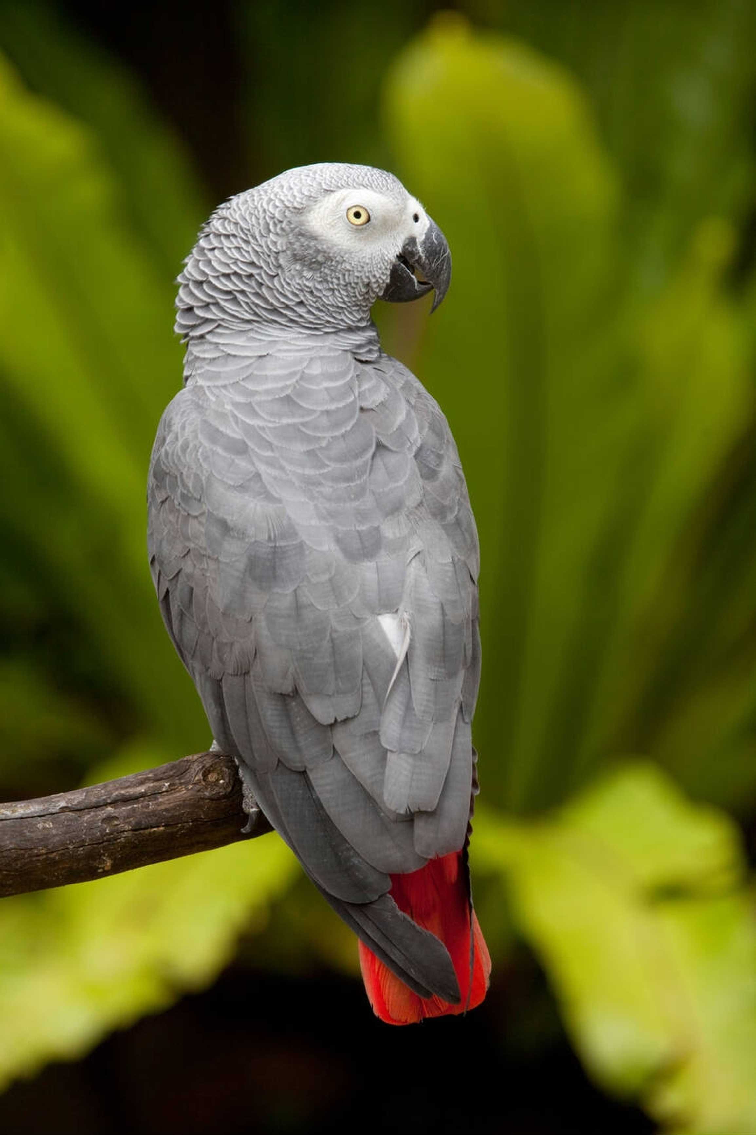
In this image, which is closer: the green leaf at (524, 375) or point (302, 245)? -> point (302, 245)
how far is it the green leaf at (524, 375) to point (711, 959)
Roughly is fine. -> 351 mm
I want to know how far point (676, 120) is from the camera. Roughly is fine. -> 1391 mm
what is distance between point (606, 579) and point (676, 120)
Roughly is fine. -> 448 mm
What depth would a depth sensor at the camera report for point (711, 959)? Roughly is fine. -> 944 mm
Estimate depth: point (606, 579). Roughly is fine. -> 1142 mm
